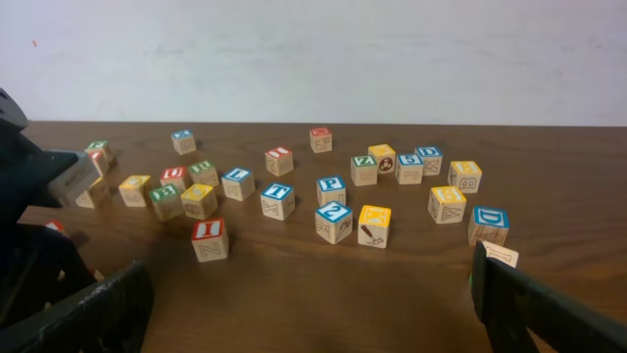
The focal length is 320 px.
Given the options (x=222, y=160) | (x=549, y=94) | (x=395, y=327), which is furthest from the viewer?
(x=549, y=94)

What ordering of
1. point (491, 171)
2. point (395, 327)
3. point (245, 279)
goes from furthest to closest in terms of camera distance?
point (491, 171), point (245, 279), point (395, 327)

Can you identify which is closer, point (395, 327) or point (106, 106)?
point (395, 327)

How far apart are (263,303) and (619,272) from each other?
0.335 metres

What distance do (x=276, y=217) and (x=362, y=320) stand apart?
16.0 cm

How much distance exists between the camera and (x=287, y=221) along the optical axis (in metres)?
0.378

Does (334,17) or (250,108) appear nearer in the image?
(334,17)

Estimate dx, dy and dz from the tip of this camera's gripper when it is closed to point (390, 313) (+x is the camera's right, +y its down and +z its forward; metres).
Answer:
(0.068, 0.082, 0.173)

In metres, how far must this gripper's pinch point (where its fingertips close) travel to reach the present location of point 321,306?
0.199

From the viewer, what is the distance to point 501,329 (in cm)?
8.5

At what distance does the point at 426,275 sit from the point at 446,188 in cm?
11.1

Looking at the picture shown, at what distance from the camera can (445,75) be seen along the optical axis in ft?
1.825

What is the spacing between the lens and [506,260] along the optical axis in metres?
0.276

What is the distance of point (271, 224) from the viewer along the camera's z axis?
1.232 ft

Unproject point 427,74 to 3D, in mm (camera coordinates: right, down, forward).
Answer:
(207, -178, 559)

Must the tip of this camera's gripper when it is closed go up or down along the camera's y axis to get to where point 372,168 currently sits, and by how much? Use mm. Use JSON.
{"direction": "up", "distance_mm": 44}

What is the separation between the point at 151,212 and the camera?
0.407m

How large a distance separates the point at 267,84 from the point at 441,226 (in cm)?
40.9

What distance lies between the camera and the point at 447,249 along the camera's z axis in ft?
1.071

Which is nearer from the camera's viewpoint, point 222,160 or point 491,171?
point 491,171

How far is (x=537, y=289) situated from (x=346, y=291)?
0.757 ft

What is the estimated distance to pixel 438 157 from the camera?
1.423 ft

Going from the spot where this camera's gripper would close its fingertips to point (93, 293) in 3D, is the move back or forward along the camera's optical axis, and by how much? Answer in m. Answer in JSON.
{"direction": "back", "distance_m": 0.021}

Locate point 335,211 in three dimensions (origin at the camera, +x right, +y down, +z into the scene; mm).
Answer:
(27, 38, 339)

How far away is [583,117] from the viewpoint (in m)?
0.565

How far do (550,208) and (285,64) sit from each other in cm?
46.0

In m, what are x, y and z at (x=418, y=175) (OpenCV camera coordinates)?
(0.145, 0.000, 0.425)
